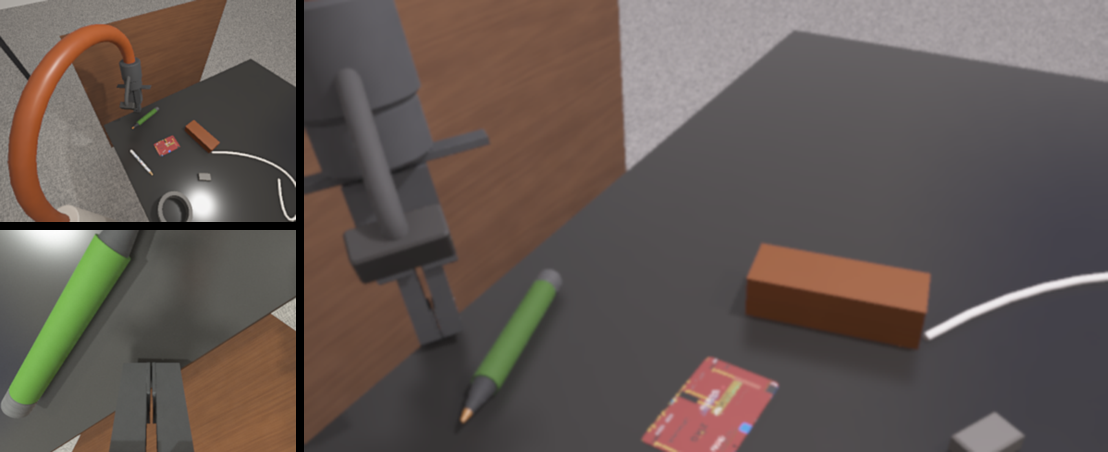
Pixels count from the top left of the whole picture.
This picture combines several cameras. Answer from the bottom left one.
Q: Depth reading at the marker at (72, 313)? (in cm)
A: 10.6 cm
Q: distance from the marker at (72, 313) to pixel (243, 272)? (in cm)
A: 8.3 cm
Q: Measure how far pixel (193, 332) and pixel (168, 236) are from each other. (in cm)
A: 4.9 cm
